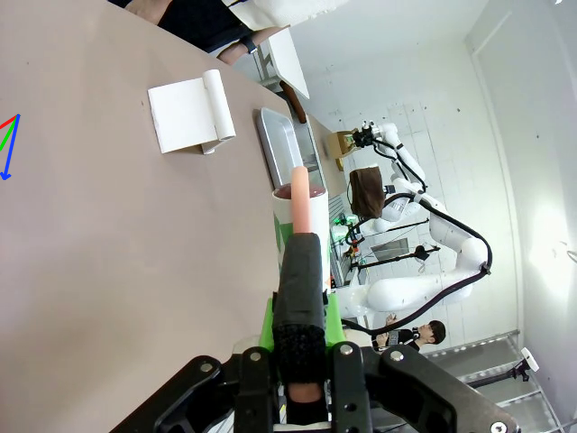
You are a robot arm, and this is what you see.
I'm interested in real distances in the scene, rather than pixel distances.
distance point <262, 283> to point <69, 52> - 53.7 cm.
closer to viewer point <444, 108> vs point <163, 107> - Point <163, 107>.
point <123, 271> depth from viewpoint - 32.6 cm.
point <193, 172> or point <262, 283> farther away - Point <262, 283>.
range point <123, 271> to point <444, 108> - 429.1 cm.
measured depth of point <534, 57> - 202.8 cm.
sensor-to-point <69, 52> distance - 27.5 cm.
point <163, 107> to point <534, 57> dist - 314.3 cm.
